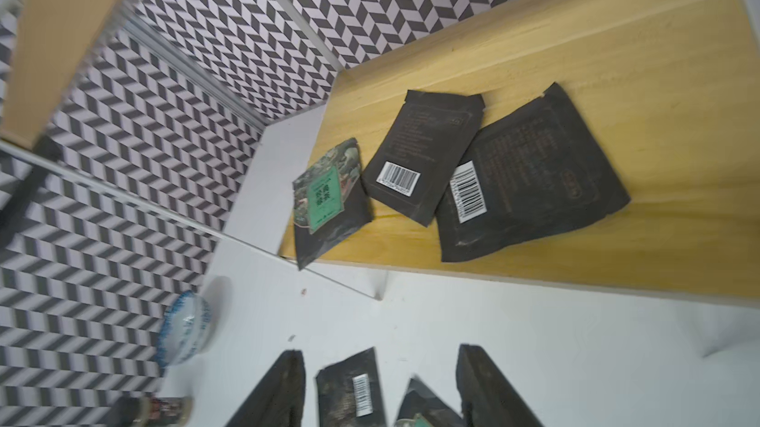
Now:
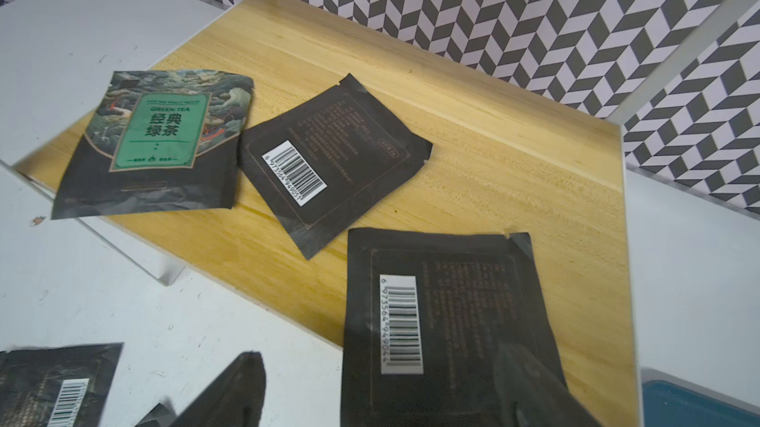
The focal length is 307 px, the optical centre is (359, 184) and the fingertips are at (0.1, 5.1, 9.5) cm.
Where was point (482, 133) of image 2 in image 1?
[533, 52]
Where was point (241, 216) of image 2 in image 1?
[379, 223]
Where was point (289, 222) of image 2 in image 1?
[407, 210]
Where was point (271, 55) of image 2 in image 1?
[359, 114]
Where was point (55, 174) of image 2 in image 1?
[291, 249]
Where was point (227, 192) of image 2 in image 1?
[366, 213]
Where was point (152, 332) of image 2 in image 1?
[387, 334]
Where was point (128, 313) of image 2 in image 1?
[368, 326]
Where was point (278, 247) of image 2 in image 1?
[407, 230]
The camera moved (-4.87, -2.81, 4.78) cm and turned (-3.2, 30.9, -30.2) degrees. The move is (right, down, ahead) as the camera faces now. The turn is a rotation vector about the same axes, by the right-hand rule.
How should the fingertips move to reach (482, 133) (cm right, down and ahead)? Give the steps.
In image 1: (533, 52)
Lens distortion: small
Without the rotation = (533, 52) rotated by (3.2, -30.9, 30.2) degrees = (398, 107)
Parallax in x = 398 − 482 = -84 px
Pixels from centre = 398 − 359 = 39 px
Depth = (focal length × move right − pixels from centre × move ahead) / parallax = (307 × (-4.87) − 39 × 4.78) / (-84) = (-1495.09 − 186.42) / (-84) = -1681.51 / (-84) = 20.0 cm
Right of the camera ≈ 8.0 cm
Down from the camera ≈ -3.1 cm
Offset = (right, down, depth) − fingertips = (8.0, -3.1, 20.0) − (0.1, 5.1, 9.5) = (7.9, -8.2, 10.5) cm
Would the fingertips close on that exact spot? no
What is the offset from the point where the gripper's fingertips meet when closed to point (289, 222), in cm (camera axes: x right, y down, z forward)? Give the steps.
In image 1: (407, 210)
Lens distortion: small
Without the rotation = (407, 210) rotated by (3.2, -30.9, 30.2) degrees = (226, 171)
Parallax in x = 226 − 289 = -63 px
Pixels from centre = 226 − 359 = -133 px
Depth = (focal length × move right − pixels from centre × move ahead) / parallax = (307 × (-4.87) − (-133) × 4.78) / (-63) = (-1495.09 − (-635.74)) / (-63) = -859.35 / (-63) = 13.6 cm
Right of the camera = (x − centre x) × depth / focal length = (289 − 359) × 13.6 / 307 = -3.1 cm
Down from the camera = (y − centre y) × depth / focal length = (222 − 184) × 13.6 / 307 = 1.7 cm
Offset = (right, down, depth) − fingertips = (-3.1, 1.7, 13.6) − (0.1, 5.1, 9.5) = (-3.2, -3.4, 4.1) cm
Would the fingertips close on that exact spot? no
